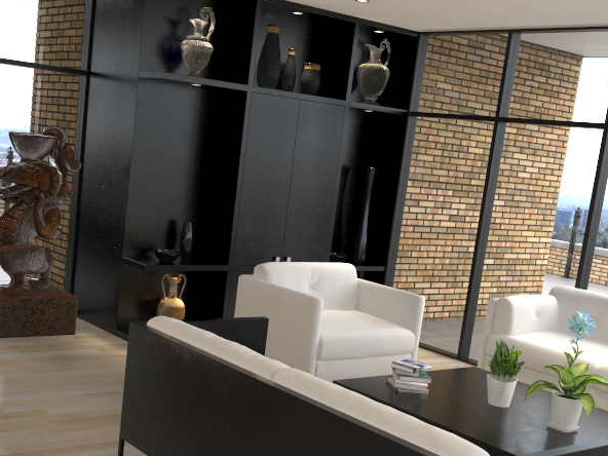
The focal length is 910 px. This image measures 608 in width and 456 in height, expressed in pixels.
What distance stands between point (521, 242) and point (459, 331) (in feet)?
3.16

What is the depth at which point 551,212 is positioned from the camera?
723cm

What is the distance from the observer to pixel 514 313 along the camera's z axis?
6.33 meters

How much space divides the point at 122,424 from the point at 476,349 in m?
4.17

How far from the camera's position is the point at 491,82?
772 centimetres

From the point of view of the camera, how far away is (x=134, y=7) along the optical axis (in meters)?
6.97

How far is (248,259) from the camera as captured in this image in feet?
24.2

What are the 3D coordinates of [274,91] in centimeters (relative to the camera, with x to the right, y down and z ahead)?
(-24, -107, 732)

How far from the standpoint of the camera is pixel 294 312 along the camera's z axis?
5.68m

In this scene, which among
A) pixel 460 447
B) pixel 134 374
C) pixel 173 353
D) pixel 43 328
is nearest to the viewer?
pixel 460 447

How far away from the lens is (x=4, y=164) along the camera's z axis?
7197 mm

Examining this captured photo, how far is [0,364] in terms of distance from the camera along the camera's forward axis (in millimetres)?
5874

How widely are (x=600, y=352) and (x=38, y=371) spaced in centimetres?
370

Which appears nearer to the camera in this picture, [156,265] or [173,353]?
[173,353]

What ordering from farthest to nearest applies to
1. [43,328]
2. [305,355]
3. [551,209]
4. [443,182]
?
[443,182] → [551,209] → [43,328] → [305,355]

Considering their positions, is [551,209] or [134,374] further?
[551,209]

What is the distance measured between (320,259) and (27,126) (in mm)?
2690

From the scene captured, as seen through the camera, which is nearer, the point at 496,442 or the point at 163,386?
the point at 163,386

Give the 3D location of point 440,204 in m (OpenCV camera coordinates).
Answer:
(1.18, -0.19, 8.08)

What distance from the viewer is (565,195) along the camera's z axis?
7.14 m

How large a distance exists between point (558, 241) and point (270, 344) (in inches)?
103

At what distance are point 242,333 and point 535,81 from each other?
3886mm

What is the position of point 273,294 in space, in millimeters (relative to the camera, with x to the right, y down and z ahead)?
(-196, 429, 5836)
